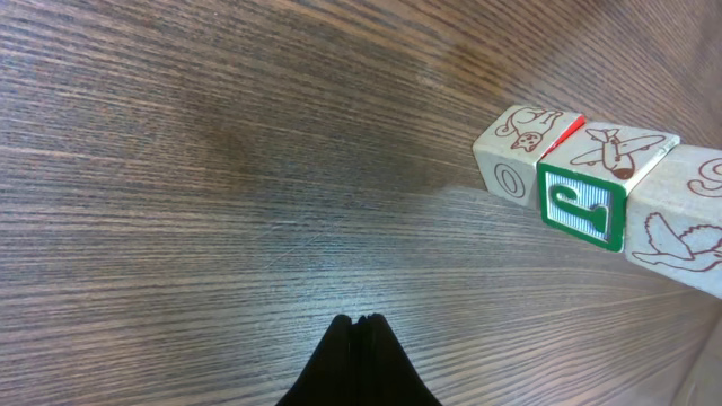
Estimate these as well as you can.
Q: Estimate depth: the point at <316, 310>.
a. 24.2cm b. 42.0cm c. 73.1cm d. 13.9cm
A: d.
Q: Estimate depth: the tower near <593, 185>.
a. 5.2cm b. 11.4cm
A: b.
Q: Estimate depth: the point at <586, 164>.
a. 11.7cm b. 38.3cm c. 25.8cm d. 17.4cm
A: a.
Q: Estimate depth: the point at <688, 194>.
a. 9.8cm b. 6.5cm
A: a.
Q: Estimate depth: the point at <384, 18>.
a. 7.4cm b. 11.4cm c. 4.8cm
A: b.
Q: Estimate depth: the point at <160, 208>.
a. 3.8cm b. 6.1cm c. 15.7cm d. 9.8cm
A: d.
